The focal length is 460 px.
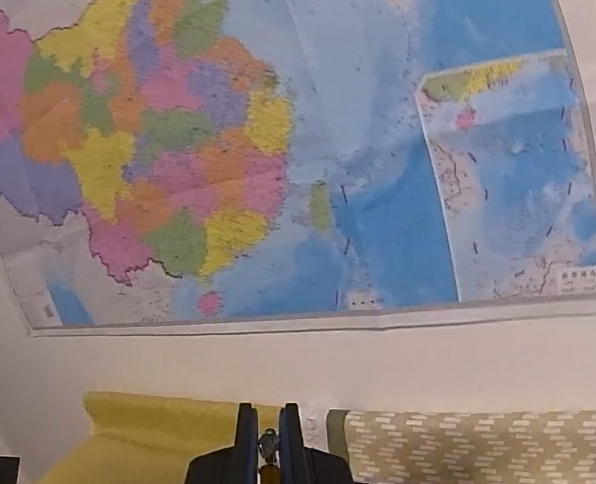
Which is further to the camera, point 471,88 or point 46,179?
point 46,179

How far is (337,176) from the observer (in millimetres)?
394

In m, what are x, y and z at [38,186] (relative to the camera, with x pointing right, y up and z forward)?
(-0.386, 0.095, 0.604)

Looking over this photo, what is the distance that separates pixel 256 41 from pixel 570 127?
0.888 ft

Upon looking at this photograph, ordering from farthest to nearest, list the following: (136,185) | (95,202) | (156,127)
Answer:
(95,202)
(136,185)
(156,127)

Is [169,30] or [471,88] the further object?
[169,30]

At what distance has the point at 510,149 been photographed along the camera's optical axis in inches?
12.67

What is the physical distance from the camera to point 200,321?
0.534 m

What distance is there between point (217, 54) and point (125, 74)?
0.412ft

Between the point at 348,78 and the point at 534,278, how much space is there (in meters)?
0.222

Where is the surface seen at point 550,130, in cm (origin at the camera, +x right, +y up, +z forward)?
(19.1, 8.9, 30.2)

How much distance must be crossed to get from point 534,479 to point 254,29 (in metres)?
0.489

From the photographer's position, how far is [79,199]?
1.848 feet

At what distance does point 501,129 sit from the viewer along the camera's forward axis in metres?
0.319

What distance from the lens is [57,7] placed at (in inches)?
18.39

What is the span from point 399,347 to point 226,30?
0.340 m

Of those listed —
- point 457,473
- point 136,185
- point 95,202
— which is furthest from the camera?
point 95,202

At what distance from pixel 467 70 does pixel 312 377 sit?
1.132ft

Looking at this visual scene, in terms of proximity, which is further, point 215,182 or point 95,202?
point 95,202

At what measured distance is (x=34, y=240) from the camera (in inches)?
25.93

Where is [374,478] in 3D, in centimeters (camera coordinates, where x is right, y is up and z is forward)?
(8.7, -25.0, 43.8)

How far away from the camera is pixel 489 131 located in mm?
324

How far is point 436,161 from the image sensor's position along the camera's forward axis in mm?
352
